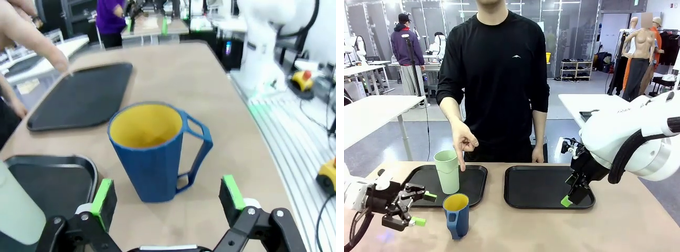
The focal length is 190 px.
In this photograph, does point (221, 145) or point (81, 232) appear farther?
point (221, 145)

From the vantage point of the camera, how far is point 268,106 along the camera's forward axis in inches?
25.15

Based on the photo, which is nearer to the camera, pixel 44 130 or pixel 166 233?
pixel 166 233

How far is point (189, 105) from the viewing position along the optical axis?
42.2cm

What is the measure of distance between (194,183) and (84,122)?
0.273m

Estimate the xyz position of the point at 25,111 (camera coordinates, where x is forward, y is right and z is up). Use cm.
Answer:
(50.1, -47.2, 5.9)

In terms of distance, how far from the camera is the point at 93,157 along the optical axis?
31.8cm

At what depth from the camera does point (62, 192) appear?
259mm

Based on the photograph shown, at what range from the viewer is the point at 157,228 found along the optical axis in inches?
8.63

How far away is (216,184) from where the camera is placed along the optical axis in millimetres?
263

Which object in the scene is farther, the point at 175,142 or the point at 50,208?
the point at 50,208

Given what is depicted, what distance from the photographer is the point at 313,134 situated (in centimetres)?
51.0

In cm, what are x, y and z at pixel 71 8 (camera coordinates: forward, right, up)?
(370.2, -246.8, 310.1)

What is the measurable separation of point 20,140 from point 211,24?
71.89 inches

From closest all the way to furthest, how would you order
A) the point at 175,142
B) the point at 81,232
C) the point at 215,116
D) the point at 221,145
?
1. the point at 81,232
2. the point at 175,142
3. the point at 221,145
4. the point at 215,116

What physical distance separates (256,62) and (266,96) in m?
0.138

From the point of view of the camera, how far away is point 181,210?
237 millimetres

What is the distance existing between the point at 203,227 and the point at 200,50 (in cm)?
68.5

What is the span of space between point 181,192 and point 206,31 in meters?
1.704

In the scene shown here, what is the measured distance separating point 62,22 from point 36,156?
526.0 centimetres

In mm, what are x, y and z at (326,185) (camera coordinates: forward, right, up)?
(342, 403, -144)

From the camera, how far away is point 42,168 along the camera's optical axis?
0.975ft

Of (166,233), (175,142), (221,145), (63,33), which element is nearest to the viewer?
(175,142)
